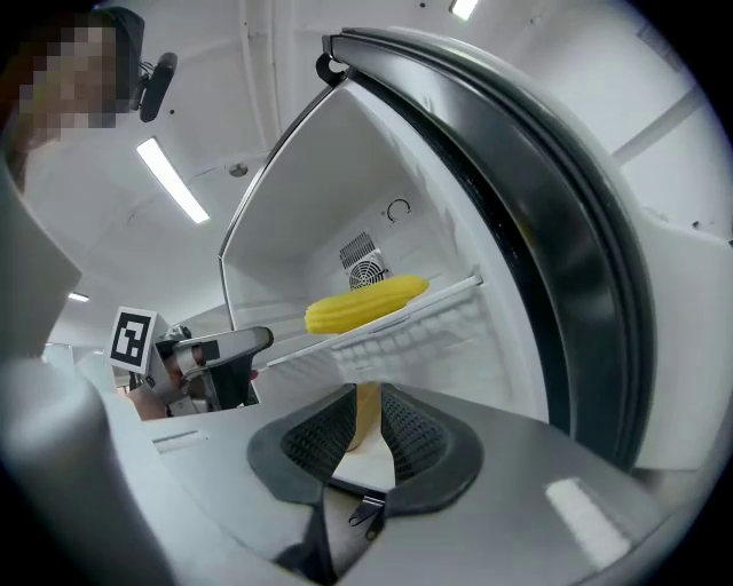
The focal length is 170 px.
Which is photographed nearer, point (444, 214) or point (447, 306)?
point (444, 214)

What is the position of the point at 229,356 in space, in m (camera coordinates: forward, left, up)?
(0.142, 0.137, -0.062)

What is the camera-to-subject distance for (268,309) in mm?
344

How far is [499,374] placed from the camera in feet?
0.756

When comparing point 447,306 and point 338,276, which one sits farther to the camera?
point 338,276

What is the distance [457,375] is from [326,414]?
0.927 feet

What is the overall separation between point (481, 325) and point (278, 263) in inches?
17.82

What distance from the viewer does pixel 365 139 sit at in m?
0.189

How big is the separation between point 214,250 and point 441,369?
2858 mm

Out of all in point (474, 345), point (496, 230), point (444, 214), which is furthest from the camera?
point (474, 345)

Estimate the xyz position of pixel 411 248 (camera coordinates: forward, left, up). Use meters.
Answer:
(0.306, -0.083, 0.085)

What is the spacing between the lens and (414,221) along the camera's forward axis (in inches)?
11.73

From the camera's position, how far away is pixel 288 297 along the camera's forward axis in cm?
39.4

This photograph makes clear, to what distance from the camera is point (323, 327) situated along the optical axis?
20.4cm

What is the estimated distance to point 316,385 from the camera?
356 millimetres

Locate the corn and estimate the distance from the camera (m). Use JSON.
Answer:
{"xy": [365, 303], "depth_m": 0.197}

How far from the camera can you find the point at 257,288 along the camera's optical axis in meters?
0.340

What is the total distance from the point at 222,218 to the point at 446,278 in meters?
2.734
